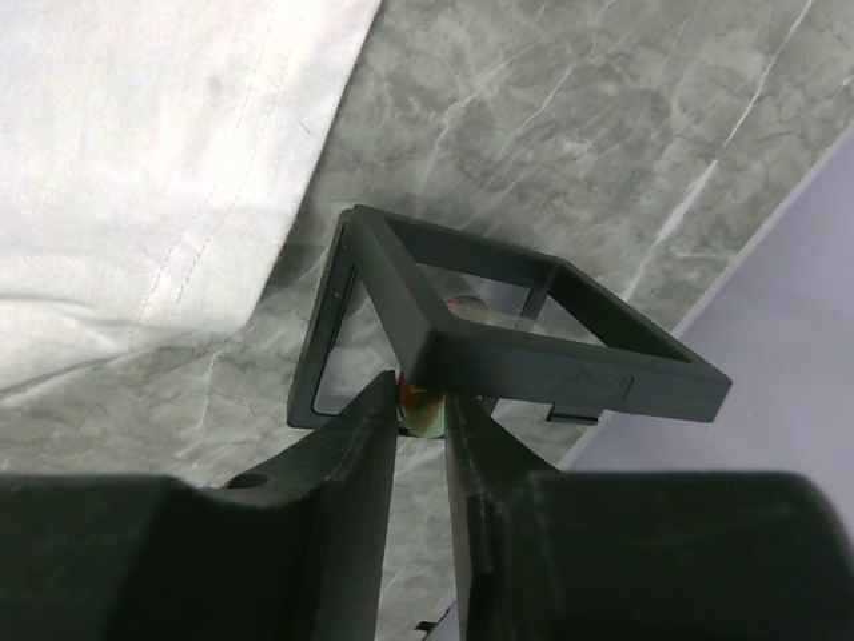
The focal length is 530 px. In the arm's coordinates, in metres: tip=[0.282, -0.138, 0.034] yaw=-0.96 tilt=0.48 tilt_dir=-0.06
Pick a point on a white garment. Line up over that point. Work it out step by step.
White garment: at (164, 126)
Where the gripper would land: (398, 339)
Gap right in the picture ≈ -0.053 m
Gap up in the picture ≈ 0.069 m
Picture right, in the arm's axes = (cos(yaw), sin(yaw)) = (cos(-0.96), sin(-0.96)) = (0.574, -0.819)
Picture up, in the arm's axes = (-sin(yaw), cos(yaw)) = (0.819, 0.574)
Move = gap right × picture right + gap up × picture up = -0.053 × (0.574, -0.819) + 0.069 × (0.819, 0.574) = (0.026, 0.083) m
New position = tip + move = (0.282, -0.138) + (0.026, 0.083) = (0.308, -0.055) m
Distance to move = √(0.026² + 0.083²) = 0.087 m
Already lined up (within 0.02 m)? 0.087 ≥ 0.02, so no
